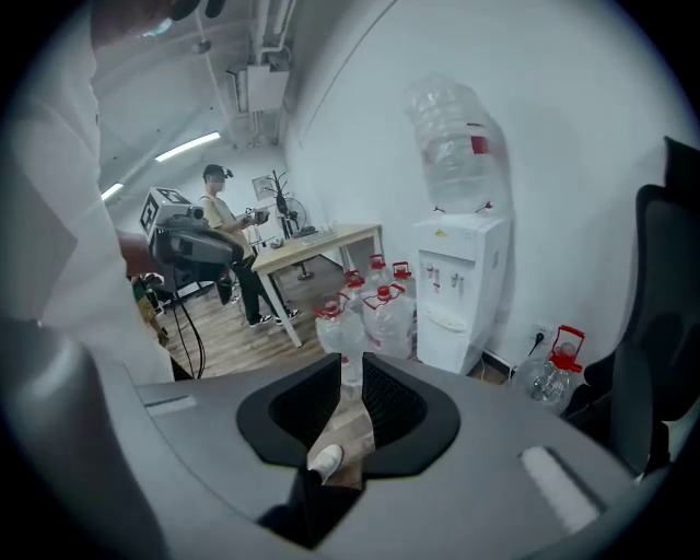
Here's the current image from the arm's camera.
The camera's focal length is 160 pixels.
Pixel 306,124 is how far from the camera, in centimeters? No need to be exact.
176 centimeters

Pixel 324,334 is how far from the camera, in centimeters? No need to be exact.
81 centimeters

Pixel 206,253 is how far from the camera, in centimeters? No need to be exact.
18 centimeters

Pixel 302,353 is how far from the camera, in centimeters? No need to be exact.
121 centimeters

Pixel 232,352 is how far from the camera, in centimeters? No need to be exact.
133 centimeters

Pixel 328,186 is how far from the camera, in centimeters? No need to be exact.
189 centimeters

